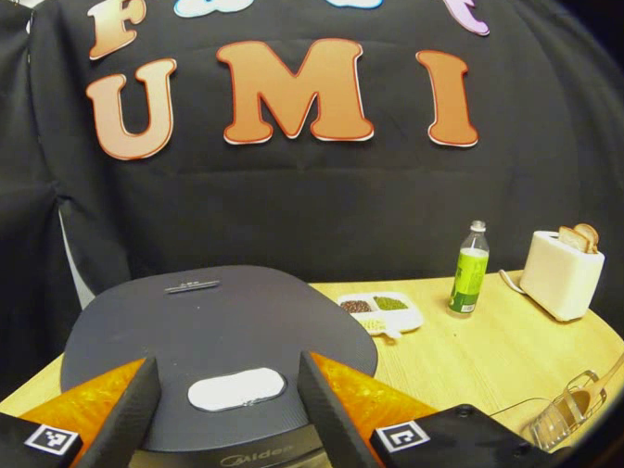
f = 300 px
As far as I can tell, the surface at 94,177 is 75.6 centimeters from the camera.
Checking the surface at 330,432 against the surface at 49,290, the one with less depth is the surface at 330,432.
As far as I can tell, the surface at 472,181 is 69.5 centimeters from the camera.
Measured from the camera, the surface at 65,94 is 62.1 centimeters away.
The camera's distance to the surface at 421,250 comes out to 75.4 centimeters.
